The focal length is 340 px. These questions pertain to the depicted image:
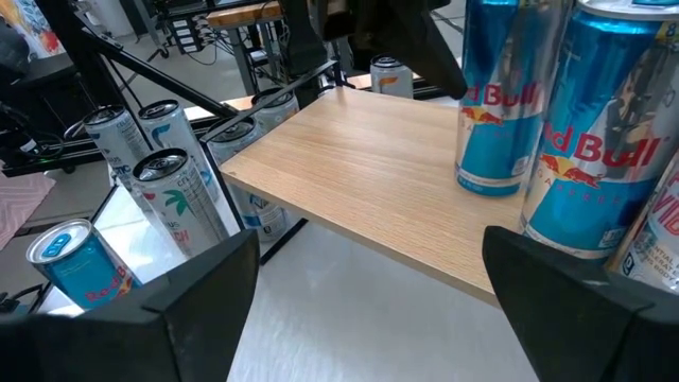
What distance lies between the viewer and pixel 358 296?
37.3 cm

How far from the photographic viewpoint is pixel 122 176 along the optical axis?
19.85 inches

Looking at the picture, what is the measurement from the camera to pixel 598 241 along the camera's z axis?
178mm

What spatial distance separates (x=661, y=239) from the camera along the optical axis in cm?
14.5

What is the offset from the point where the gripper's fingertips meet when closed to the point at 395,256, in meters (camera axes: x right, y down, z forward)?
(0.028, 0.026, 0.120)

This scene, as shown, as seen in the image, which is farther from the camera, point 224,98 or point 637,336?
point 224,98

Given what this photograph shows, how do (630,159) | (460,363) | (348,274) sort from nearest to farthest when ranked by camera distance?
(630,159) → (460,363) → (348,274)

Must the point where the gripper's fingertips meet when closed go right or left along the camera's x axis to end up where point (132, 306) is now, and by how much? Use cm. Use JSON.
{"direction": "left", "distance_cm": 4.7}

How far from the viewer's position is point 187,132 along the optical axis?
464 millimetres

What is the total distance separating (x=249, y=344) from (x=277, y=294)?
0.200ft

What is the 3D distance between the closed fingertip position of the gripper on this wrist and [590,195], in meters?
0.13

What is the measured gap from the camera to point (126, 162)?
48.6 cm

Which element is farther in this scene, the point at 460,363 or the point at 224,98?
the point at 224,98

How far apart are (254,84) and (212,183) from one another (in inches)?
77.92

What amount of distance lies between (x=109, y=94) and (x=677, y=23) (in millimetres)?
735

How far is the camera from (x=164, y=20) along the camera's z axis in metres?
1.87

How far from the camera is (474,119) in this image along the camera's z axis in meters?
0.22

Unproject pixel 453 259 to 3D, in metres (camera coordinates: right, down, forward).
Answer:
(0.073, 0.043, 0.214)

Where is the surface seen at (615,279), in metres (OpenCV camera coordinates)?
(0.058, 0.019, 0.070)

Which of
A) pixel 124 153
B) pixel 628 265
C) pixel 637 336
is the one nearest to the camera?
pixel 637 336

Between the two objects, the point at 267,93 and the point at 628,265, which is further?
the point at 267,93

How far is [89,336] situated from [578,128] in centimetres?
18.3

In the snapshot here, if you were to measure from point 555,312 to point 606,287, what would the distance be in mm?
13

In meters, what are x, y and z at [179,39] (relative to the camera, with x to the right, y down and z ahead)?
(-0.876, -0.835, 1.897)

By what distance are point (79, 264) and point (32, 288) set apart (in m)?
0.23

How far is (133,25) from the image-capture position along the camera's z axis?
202.54 inches

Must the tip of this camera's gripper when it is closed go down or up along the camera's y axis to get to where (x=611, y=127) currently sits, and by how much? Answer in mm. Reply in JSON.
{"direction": "up", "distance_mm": 45}
